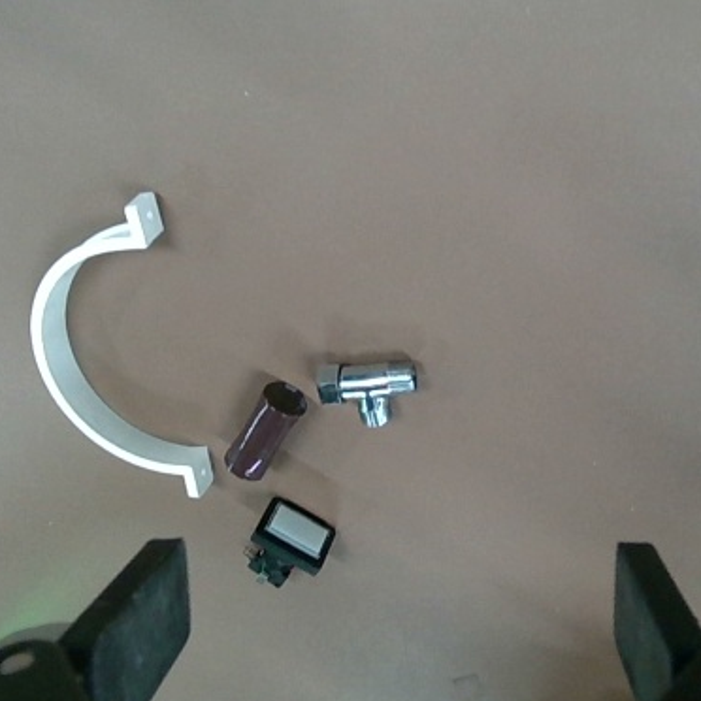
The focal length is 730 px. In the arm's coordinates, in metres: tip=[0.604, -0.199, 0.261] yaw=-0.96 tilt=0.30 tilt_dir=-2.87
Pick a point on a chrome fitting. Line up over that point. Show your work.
Chrome fitting: pixel (366, 385)
Spot straight below the gripper: (476, 246)
Error right in the image ≈ -0.065 m
Error up in the image ≈ -0.082 m
Image right, in the arm's axes = (cos(yaw), sin(yaw)) = (cos(-0.96), sin(-0.96)) = (0.574, -0.819)
Image up, in the arm's axes = (-sin(yaw), cos(yaw)) = (0.819, 0.574)
Move = error right * image right + error up * image up = -0.065 * (0.574, -0.819) + (-0.082) * (0.819, 0.574) = (-0.104, 0.006) m
Target = tip + move = (0.604, -0.199) + (-0.104, 0.006) = (0.500, -0.193) m
Length of the move = sqrt((-0.104)^2 + 0.006^2) = 0.104 m
Lined up to begin with (within 0.02 m)? 0.104 >= 0.02, so no
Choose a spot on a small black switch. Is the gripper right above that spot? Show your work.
Small black switch: pixel (291, 541)
Spot straight below the gripper: (476, 246)
Error right in the image ≈ -0.120 m
Error up in the image ≈ -0.196 m
Image right, in the arm's axes = (cos(yaw), sin(yaw)) = (cos(-0.96), sin(-0.96)) = (0.574, -0.819)
Image up, in the arm's axes = (-sin(yaw), cos(yaw)) = (0.819, 0.574)
Move = error right * image right + error up * image up = -0.120 * (0.574, -0.819) + (-0.196) * (0.819, 0.574) = (-0.229, -0.014) m
Target = tip + move = (0.604, -0.199) + (-0.229, -0.014) = (0.375, -0.213) m
Length of the move = sqrt((-0.229)^2 + (-0.014)^2) = 0.229 m
Lined up (within 0.02 m)? 0.229 >= 0.02, so no
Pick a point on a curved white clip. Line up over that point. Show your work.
Curved white clip: pixel (74, 366)
Spot straight below the gripper: (476, 246)
Error right in the image ≈ -0.262 m
Error up in the image ≈ -0.085 m
Image right, in the arm's axes = (cos(yaw), sin(yaw)) = (cos(-0.96), sin(-0.96)) = (0.574, -0.819)
Image up, in the arm's axes = (-sin(yaw), cos(yaw)) = (0.819, 0.574)
Move = error right * image right + error up * image up = -0.262 * (0.574, -0.819) + (-0.085) * (0.819, 0.574) = (-0.220, 0.166) m
Target = tip + move = (0.604, -0.199) + (-0.220, 0.166) = (0.384, -0.033) m
Length of the move = sqrt((-0.220)^2 + 0.166^2) = 0.276 m
Lined up to begin with (within 0.02 m)? 0.276 >= 0.02, so no
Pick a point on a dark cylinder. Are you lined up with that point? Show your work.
Dark cylinder: pixel (262, 428)
Spot straight below the gripper: (476, 246)
Error right in the image ≈ -0.130 m
Error up in the image ≈ -0.112 m
Image right, in the arm's axes = (cos(yaw), sin(yaw)) = (cos(-0.96), sin(-0.96)) = (0.574, -0.819)
Image up, in the arm's axes = (-sin(yaw), cos(yaw)) = (0.819, 0.574)
Move = error right * image right + error up * image up = -0.130 * (0.574, -0.819) + (-0.112) * (0.819, 0.574) = (-0.166, 0.042) m
Target = tip + move = (0.604, -0.199) + (-0.166, 0.042) = (0.438, -0.157) m
Length of the move = sqrt((-0.166)^2 + 0.042^2) = 0.171 m
Lined up (within 0.02 m)? 0.171 >= 0.02, so no
